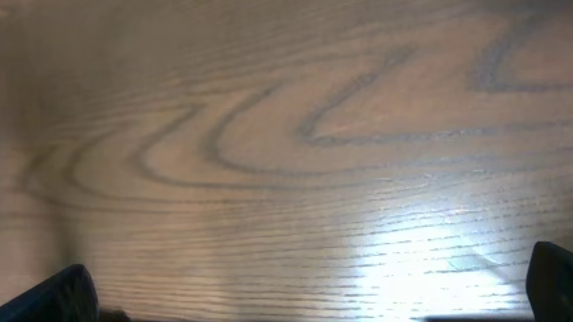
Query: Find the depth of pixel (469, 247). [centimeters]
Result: 29.2 centimeters.
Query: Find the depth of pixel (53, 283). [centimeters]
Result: 8.7 centimeters.
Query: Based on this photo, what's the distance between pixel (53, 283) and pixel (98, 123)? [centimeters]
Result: 41.5 centimeters.
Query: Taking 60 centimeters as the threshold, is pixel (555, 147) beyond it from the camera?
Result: No.
